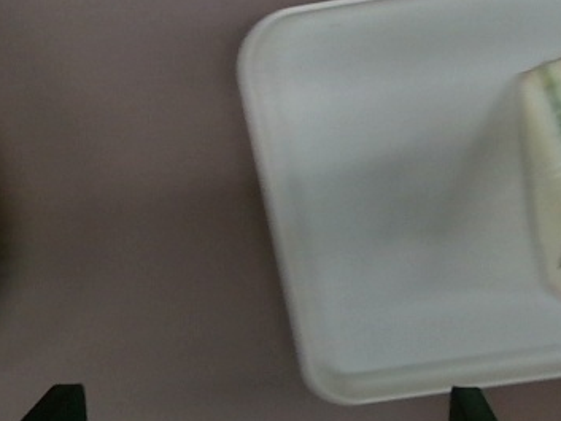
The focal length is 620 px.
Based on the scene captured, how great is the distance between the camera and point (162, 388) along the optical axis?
44.3 cm

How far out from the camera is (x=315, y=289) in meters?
0.40

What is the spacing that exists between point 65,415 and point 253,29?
0.24 metres

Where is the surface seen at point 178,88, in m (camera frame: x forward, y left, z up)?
(0.350, 0.057, 0.069)

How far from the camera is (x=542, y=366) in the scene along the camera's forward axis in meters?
0.41

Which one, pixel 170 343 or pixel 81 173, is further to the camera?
pixel 170 343

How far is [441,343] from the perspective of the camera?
1.350 ft

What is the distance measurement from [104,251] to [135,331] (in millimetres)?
62

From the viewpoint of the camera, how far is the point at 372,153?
1.172ft

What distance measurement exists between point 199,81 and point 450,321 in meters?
0.22

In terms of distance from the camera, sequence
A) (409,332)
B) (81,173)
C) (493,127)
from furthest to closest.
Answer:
(409,332), (81,173), (493,127)

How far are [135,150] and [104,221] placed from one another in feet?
0.17

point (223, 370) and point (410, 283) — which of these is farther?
point (223, 370)

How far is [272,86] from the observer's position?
1.128ft

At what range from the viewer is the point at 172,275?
40.3cm

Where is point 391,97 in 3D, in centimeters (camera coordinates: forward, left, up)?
(34.3, -6.3, 6.4)

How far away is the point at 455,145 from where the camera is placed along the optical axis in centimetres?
35.2
